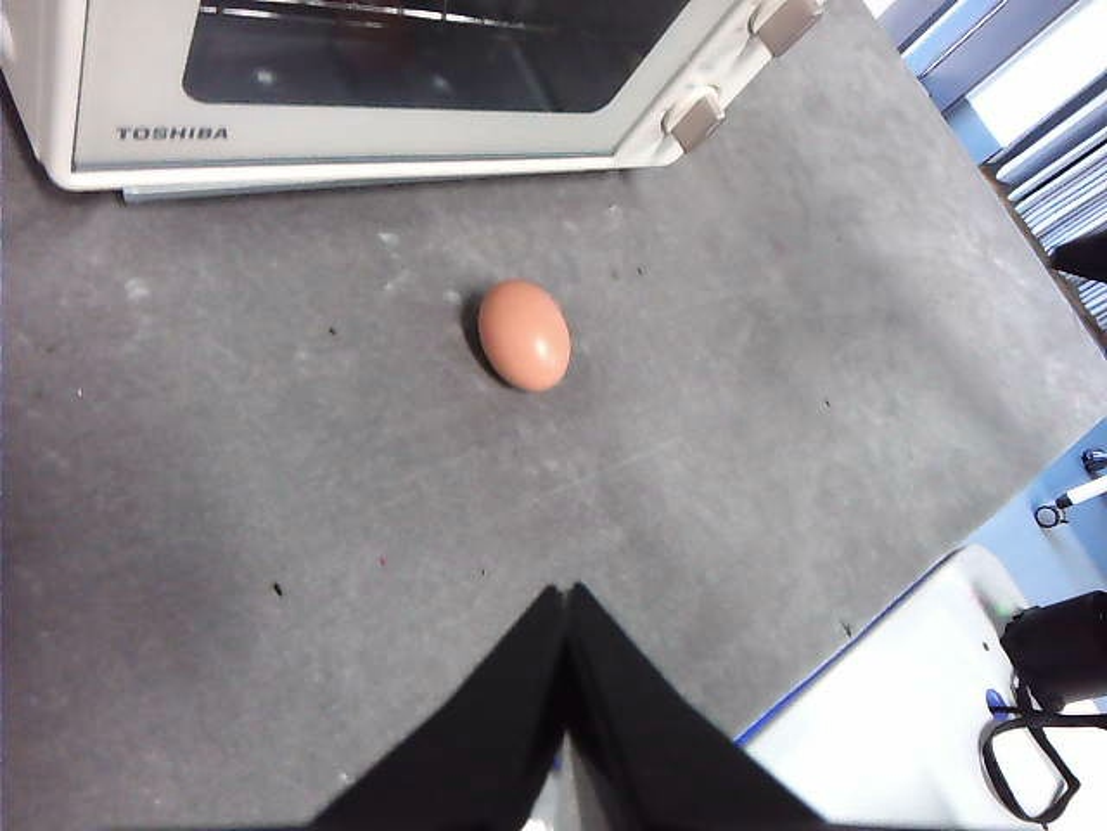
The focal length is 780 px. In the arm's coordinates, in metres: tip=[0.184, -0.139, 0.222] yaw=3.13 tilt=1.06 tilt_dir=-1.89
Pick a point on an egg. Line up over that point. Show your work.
Egg: at (521, 321)
Going straight down, the gripper lands at: (284, 810)
Error right in the picture ≈ 0.060 m
Error up in the picture ≈ 0.215 m
Picture right, in the arm's axes = (cos(yaw), sin(yaw)) = (cos(3.13), sin(3.13)) = (-1.000, 0.012)
Picture up, in the arm's axes = (-sin(yaw), cos(yaw)) = (-0.012, -1.000)
Move = error right * picture right + error up * picture up = 0.060 * (-1.000, 0.012) + 0.215 * (-0.012, -1.000) = (-0.063, -0.214) m
Target = tip + move = (0.184, -0.139) + (-0.063, -0.214) = (0.121, -0.353) m
Distance to move = sqrt((-0.063)^2 + (-0.214)^2) = 0.223 m
Lined up before the move (within 0.02 m)? 0.223 >= 0.02, so no
